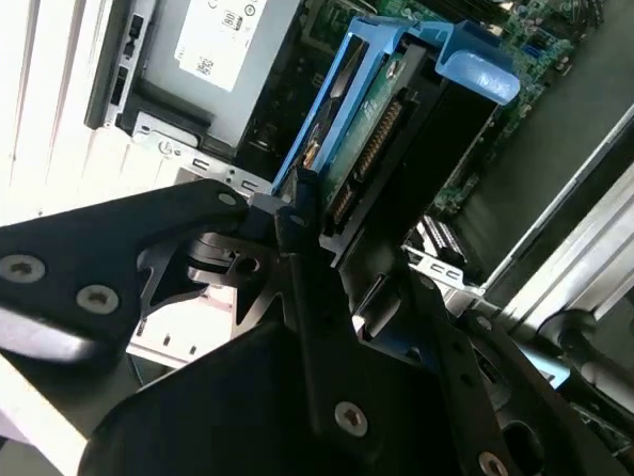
In camera coordinates, the spot at (15, 143) has a depth of 47.0cm.
Along the camera's viewing axis, the spot at (169, 242) is 9.1cm out.
For the spot at (387, 98) versus the spot at (21, 297), closer to the camera is the spot at (21, 297).
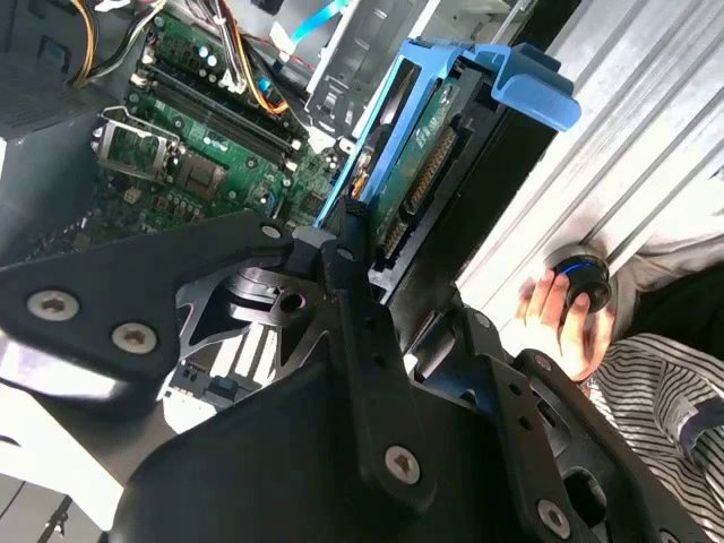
In camera coordinates, the spot at (364, 247) has a depth of 13.0cm.
Along the camera's viewing axis, the spot at (55, 351) is 6.1cm out.
For the spot at (87, 114) versus the spot at (101, 491), closer to the camera is the spot at (101, 491).
